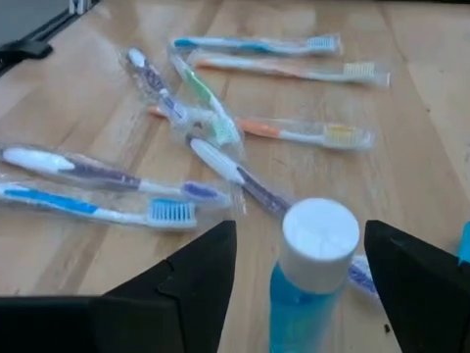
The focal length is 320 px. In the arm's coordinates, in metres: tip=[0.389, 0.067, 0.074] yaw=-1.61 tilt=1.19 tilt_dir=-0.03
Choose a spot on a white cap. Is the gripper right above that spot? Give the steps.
White cap: pixel (317, 257)
Going straight down, the gripper lands at: (299, 231)
Error right in the picture ≈ 0.003 m
Error up in the picture ≈ -0.020 m
Picture right, in the arm's axes = (cos(yaw), sin(yaw)) = (cos(-1.61), sin(-1.61)) = (-0.039, -0.999)
Picture up, in the arm's axes = (-sin(yaw), cos(yaw)) = (0.999, -0.039)
Move = error right * picture right + error up * picture up = 0.003 * (-0.039, -0.999) + (-0.020) * (0.999, -0.039) = (-0.020, -0.002) m
New position = tip + move = (0.389, 0.067) + (-0.020, -0.002) = (0.369, 0.065) m
Distance to move = sqrt((-0.020)^2 + (-0.002)^2) = 0.02010 m
Lined up (within 0.02 m)? 0.02010 >= 0.02, so no
